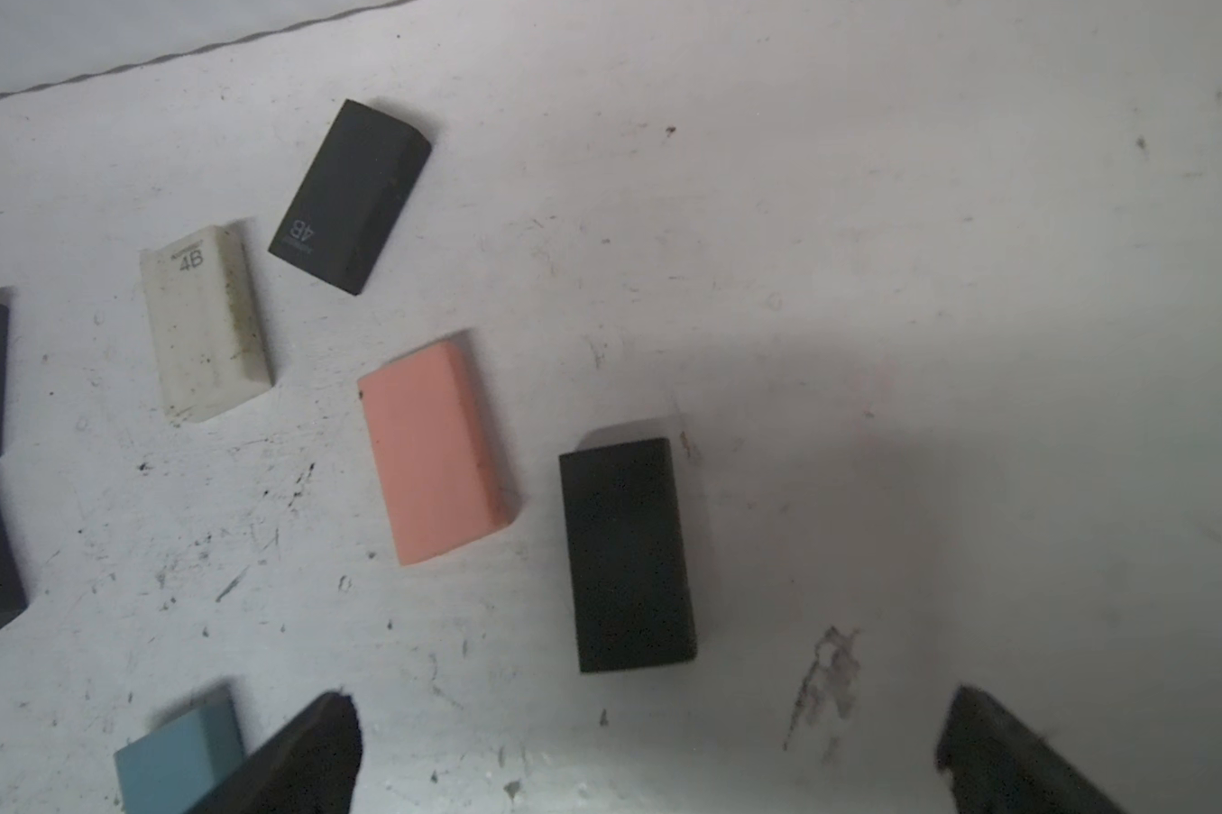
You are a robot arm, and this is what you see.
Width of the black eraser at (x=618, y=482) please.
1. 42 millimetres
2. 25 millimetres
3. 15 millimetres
2
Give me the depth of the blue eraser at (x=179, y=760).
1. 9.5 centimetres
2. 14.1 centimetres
2
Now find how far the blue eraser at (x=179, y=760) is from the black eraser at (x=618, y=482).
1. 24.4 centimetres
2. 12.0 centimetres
2
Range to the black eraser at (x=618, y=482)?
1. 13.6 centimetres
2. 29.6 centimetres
1
